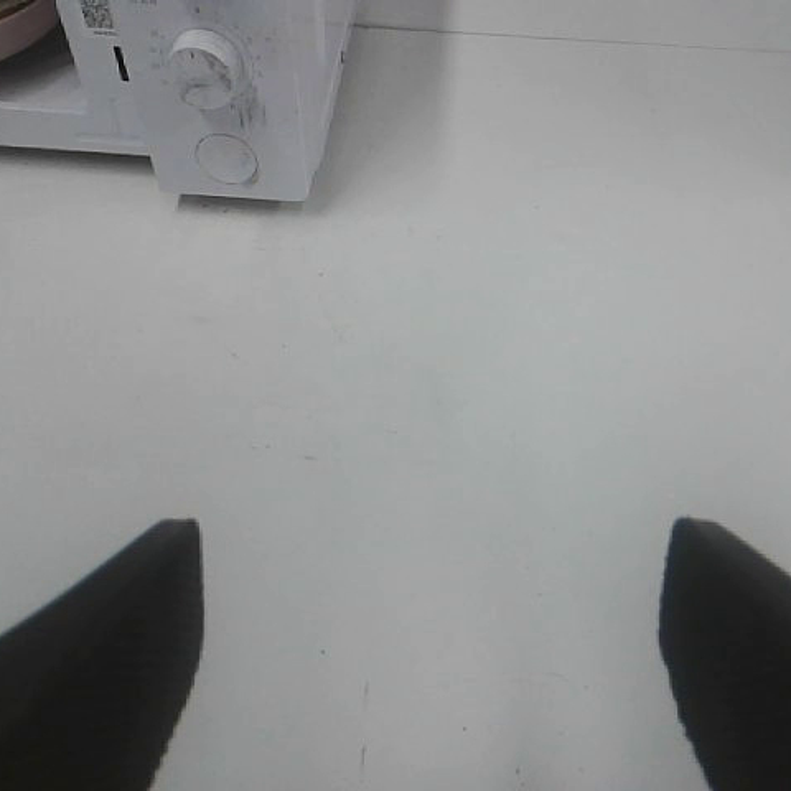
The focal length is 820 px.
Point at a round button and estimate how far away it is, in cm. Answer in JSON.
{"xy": [226, 157], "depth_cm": 49.4}
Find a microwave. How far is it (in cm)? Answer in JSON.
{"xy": [218, 89], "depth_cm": 44.0}
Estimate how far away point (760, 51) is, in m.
0.689
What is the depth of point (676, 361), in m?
0.466
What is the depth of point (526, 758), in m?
0.329
